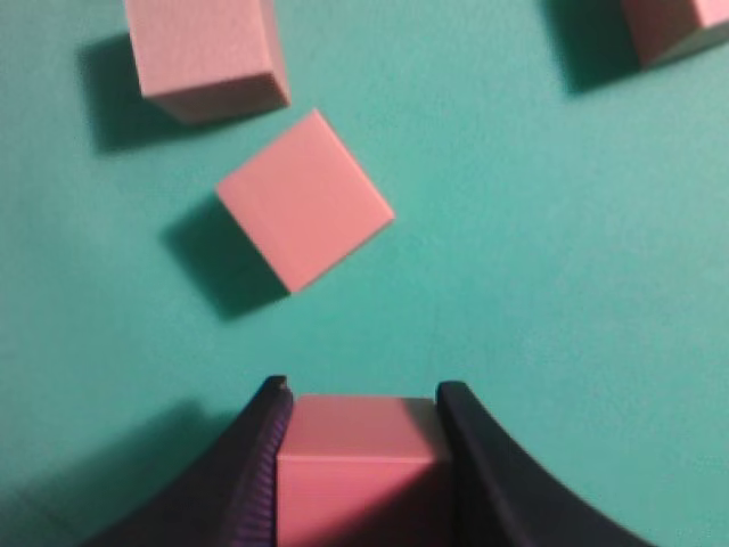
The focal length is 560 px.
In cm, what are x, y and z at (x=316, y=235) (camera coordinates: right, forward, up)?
(-1.2, 12.6, 0.4)

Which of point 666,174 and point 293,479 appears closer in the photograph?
point 293,479

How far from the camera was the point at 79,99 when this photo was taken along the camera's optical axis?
15.7 centimetres

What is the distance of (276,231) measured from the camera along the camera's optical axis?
127 millimetres

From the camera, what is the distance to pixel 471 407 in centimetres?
10.2

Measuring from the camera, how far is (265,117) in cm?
15.6

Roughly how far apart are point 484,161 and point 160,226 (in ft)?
0.303

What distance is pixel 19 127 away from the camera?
15.7 centimetres

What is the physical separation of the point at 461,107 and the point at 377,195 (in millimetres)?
47

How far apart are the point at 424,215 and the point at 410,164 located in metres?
0.015

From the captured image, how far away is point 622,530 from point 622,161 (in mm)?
111

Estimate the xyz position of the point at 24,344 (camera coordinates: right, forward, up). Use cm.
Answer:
(-9.5, 15.7, -2.6)

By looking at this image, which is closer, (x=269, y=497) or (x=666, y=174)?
(x=269, y=497)

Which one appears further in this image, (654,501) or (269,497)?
(654,501)

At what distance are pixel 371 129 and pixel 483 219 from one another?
0.131 ft

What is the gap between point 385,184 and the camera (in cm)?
15.6

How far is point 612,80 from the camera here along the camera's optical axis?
0.508 ft

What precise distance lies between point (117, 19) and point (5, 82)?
0.119ft

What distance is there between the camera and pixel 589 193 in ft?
0.509

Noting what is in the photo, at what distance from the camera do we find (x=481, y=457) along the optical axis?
86mm

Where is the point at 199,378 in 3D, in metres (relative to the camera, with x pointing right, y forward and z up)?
(-0.047, 0.156, -0.035)
